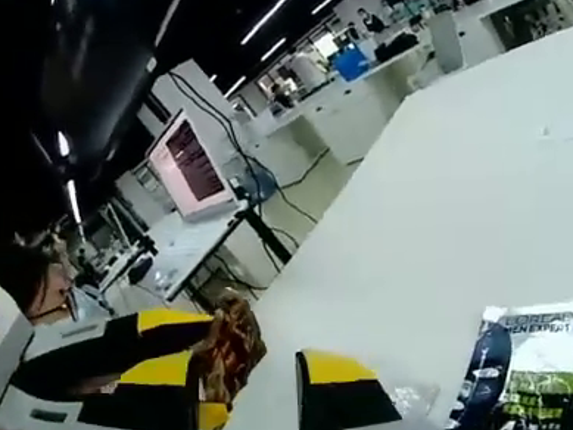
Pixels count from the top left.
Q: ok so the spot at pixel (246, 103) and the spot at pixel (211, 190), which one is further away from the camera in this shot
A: the spot at pixel (246, 103)
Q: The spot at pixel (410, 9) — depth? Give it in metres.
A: 4.34 m
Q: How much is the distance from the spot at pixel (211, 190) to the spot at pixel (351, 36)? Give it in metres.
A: 5.86 m
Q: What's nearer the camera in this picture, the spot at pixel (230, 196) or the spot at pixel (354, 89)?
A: the spot at pixel (230, 196)
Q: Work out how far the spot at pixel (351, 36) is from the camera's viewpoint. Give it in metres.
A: 5.23 m
